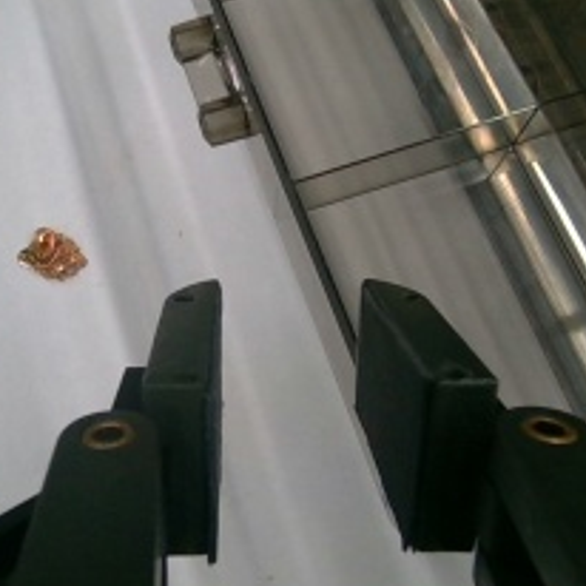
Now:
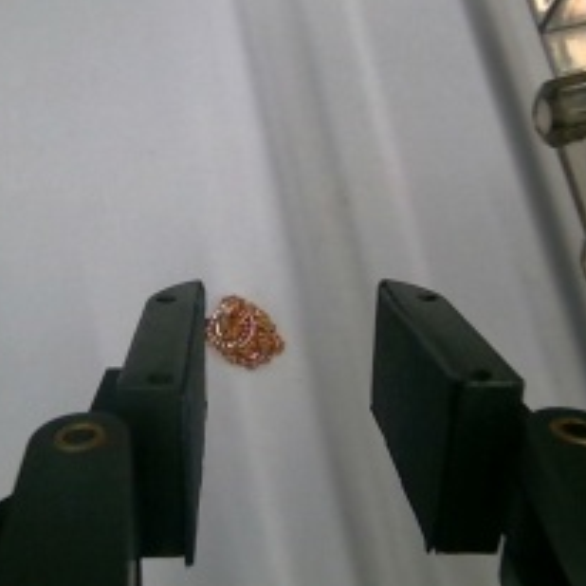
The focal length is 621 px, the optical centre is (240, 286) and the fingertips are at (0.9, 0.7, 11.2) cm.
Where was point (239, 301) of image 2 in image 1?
[49, 231]
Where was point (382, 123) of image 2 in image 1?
[154, 100]
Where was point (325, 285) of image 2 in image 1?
[117, 216]
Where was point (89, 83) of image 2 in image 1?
out of view
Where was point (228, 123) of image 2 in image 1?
[38, 110]
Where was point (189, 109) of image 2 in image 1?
[7, 102]
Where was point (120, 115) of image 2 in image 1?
out of view
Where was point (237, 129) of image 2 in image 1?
[45, 113]
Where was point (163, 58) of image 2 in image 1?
out of view
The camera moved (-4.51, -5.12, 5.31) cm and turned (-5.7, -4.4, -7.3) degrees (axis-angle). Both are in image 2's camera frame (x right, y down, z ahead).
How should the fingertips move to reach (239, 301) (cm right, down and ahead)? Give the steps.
In image 1: (49, 231)
Lens distortion: small
With the camera's turn undone = (49, 231) rotated by (5.7, 4.4, 7.3) degrees = (110, 149)
Parallax in y = 149 − 301 = -152 px
Pixels from centre = 149 − 286 = -137 px
Depth = (focal length × move down − pixels from centre × move ahead) ÷ parallax = (621 × (-5.12) − (-137) × 5.31) ÷ (-152) = (-3179.52 − (-727.47)) ÷ (-152) = -2452.05 ÷ (-152) = 16.1 cm
Right of the camera = (x − centre x) × depth ÷ focal length = (239 − 240) × 16.1 ÷ 621 = 0.0 cm
Down from the camera = (y − centre y) × depth ÷ focal length = (301 − 286) × 16.1 ÷ 621 = 0.4 cm
From the fingertips = (right, down, depth) − fingertips = (0.0, 0.4, 16.1) − (0.9, 0.7, 11.2) = (-0.9, -0.3, 4.9) cm
Between the fingers? no
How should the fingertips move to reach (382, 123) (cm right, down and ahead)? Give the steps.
In image 1: (154, 100)
Lens distortion: small
With the camera's turn undone = (154, 100) rotated by (5.7, 4.4, 7.3) degrees = (229, 25)
Parallax in x = 229 − 382 = -153 px
Pixels from centre = 229 − 240 = -11 px
Depth = (focal length × move right − pixels from centre × move ahead) ÷ parallax = (621 × (-4.51) − (-11) × 5.31) ÷ (-153) = (-2800.71 − (-58.41)) ÷ (-153) = -2742.3 ÷ (-153) = 17.9 cm
Right of the camera = (x − centre x) × depth ÷ focal length = (382 − 240) × 17.9 ÷ 621 = 4.1 cm
Down from the camera = (y − centre y) × depth ÷ focal length = (123 − 286) × 17.9 ÷ 621 = -4.7 cm
From the fingertips = (right, down, depth) − fingertips = (4.1, -4.7, 17.9) − (0.9, 0.7, 11.2) = (3.2, -5.4, 6.7) cm
Between the fingers? no
